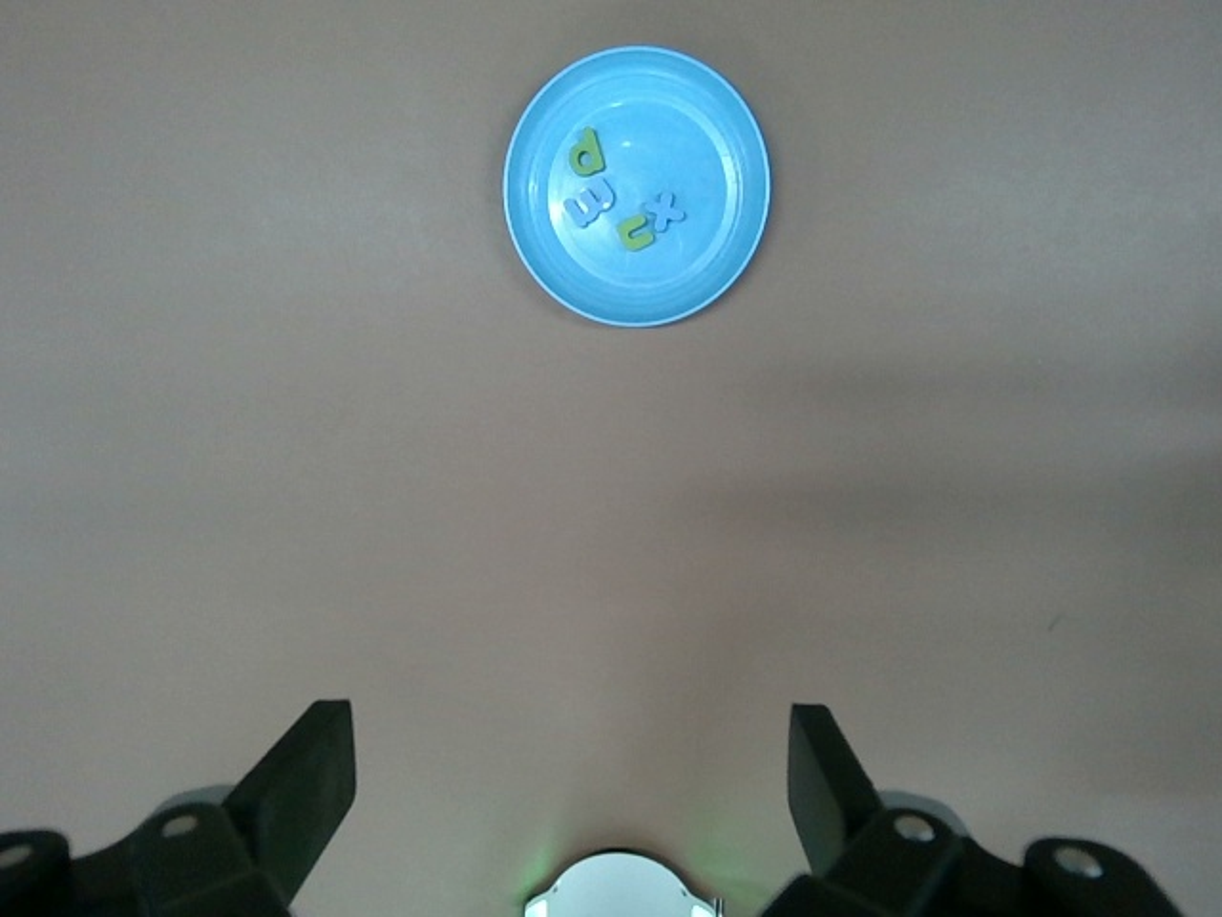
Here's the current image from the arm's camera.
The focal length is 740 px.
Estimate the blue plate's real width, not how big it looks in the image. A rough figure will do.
0.20 m.

